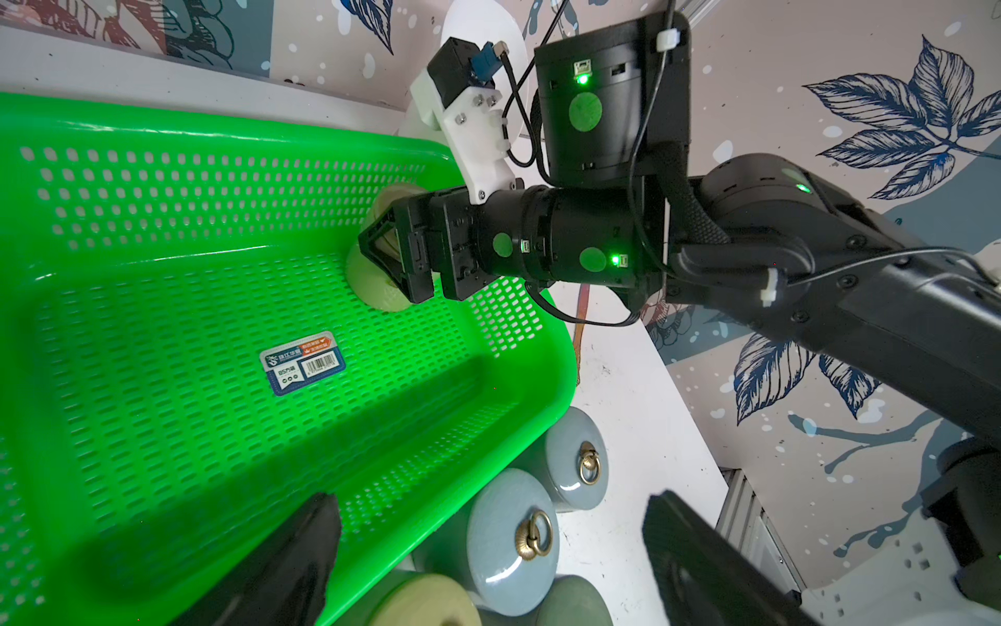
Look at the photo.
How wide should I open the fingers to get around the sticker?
35 mm
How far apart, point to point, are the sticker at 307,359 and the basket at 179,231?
118 mm
